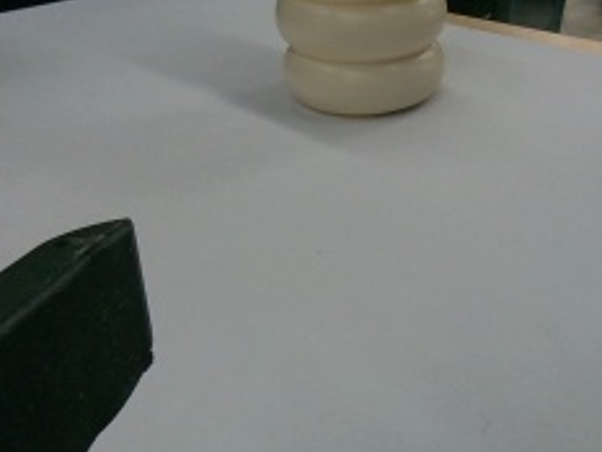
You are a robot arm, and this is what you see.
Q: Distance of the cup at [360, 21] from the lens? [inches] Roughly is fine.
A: 12
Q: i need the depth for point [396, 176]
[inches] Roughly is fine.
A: 11
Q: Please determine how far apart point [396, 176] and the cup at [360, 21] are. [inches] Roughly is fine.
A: 4
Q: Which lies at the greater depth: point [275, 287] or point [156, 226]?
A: point [156, 226]
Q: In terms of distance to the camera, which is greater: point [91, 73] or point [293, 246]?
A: point [91, 73]
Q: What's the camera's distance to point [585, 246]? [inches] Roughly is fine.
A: 9
